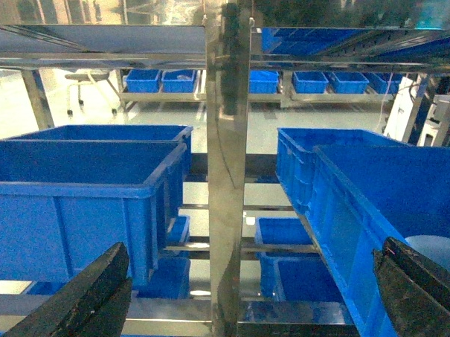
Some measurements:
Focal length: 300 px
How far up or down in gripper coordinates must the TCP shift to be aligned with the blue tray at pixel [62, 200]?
161 mm down
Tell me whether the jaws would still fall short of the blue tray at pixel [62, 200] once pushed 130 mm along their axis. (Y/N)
Y
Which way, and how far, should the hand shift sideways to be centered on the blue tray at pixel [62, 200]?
240 mm to the left
